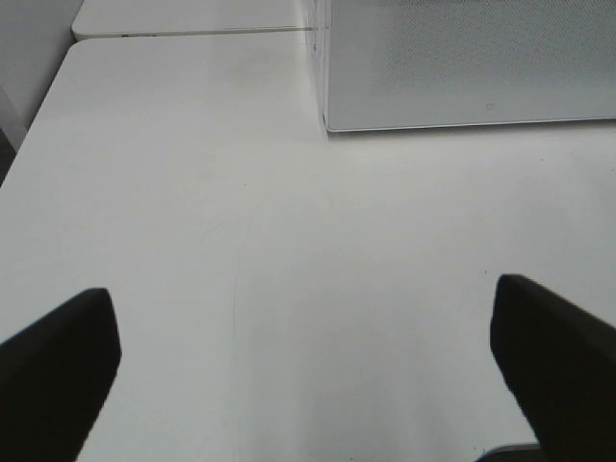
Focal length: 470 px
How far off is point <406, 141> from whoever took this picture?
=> Somewhere near 53.6 cm.
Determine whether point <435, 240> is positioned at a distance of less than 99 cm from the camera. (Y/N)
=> Y
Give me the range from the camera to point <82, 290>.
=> About 41.6 cm.
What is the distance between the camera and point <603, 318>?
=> About 38.8 cm.
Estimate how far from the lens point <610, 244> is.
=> I'd say 43.5 cm.
